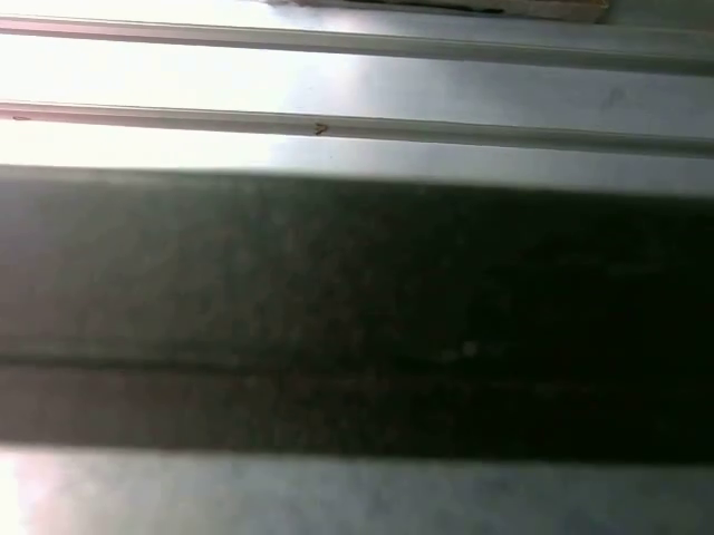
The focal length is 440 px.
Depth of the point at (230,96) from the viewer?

Roughly 19.7 cm

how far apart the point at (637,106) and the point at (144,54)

Roughly 22.7 cm

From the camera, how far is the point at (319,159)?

Roughly 19.7 cm

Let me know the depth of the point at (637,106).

Roughly 20.3 cm

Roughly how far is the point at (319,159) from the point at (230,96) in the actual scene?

Roughly 4.9 cm

